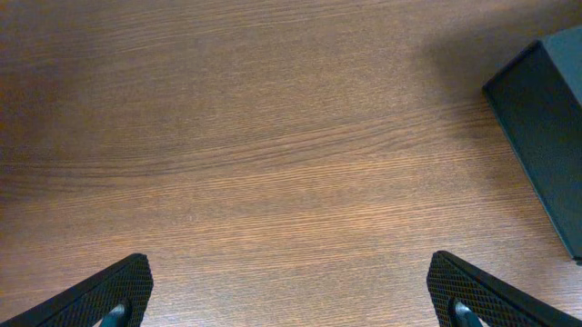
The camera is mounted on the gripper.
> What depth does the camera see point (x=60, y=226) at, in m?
0.318 m
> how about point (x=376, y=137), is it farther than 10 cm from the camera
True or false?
true
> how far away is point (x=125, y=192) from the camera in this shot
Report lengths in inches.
12.6 in
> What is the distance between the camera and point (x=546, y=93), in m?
0.236 m
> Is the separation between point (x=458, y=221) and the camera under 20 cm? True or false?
false
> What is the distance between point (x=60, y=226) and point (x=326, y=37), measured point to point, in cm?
36.2 cm
